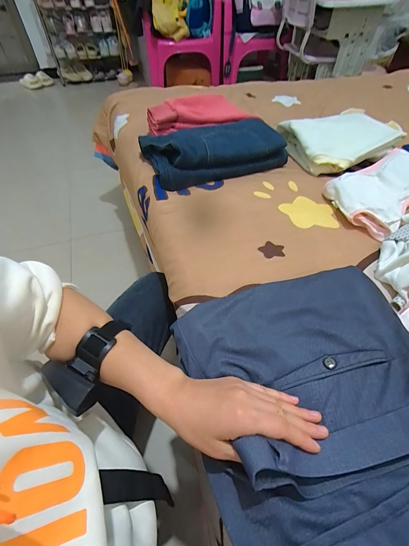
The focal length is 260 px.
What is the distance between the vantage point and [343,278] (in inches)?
15.55

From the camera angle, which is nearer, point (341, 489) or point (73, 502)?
point (73, 502)

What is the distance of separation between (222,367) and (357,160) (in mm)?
589

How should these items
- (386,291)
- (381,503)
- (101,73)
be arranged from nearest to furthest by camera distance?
1. (381,503)
2. (386,291)
3. (101,73)

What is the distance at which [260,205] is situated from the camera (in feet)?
1.818

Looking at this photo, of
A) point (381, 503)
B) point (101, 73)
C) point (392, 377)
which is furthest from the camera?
point (101, 73)

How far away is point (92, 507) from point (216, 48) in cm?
240.3

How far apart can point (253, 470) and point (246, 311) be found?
7.31 inches

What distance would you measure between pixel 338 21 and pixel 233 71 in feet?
2.508

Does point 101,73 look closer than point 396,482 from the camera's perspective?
No

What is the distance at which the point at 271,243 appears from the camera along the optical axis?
0.477 m

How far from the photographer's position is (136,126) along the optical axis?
2.587 ft

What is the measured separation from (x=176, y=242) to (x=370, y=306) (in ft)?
1.107

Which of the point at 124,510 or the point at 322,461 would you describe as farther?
the point at 124,510

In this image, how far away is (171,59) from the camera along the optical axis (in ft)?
6.001

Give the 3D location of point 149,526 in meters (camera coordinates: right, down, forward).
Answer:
(-0.070, 0.323, 0.334)

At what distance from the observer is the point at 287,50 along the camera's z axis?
69.17 inches

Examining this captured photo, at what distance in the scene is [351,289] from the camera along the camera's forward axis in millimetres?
378

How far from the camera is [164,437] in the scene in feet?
2.284

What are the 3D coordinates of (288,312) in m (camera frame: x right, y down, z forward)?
(0.117, 0.055, 0.364)

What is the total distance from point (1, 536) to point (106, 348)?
0.539 feet

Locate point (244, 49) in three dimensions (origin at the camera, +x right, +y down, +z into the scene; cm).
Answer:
(28.4, -158.4, 186.2)

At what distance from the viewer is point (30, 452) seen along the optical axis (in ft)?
0.619
